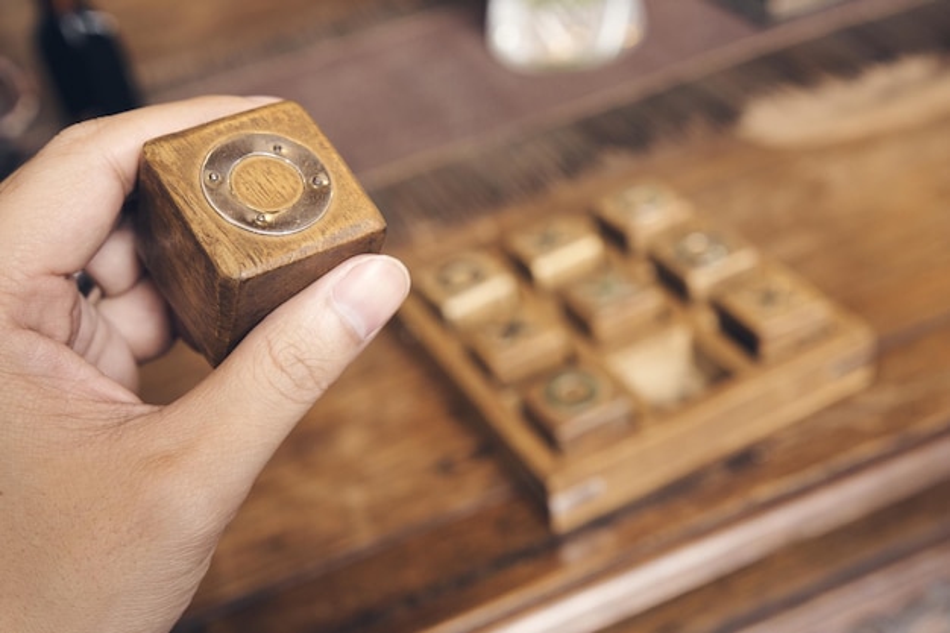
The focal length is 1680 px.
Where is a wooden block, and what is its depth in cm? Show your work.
Position in the image: (248, 220)
Opposite edges: (163, 293), (333, 148)
Size in pixels = √((333 - 163)² + (293 - 148)²) = 223 px
Real size ≈ 4.5 cm
Depth = focal length × real size / size in pixels = 1680 × 4.5 / 223 = 33.9 cm
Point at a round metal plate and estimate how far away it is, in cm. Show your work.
Position in the image: (281, 196)
Opposite edges: (202, 169), (330, 199)
Size in pixels = √((330 - 202)² + (199 - 169)²) = 131 px
Real size ≈ 2.6 cm
Depth = focal length × real size / size in pixels = 1680 × 2.6 / 131 = 33.3 cm
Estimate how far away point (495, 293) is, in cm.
45.2
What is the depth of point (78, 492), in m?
0.33
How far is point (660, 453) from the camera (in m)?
0.41
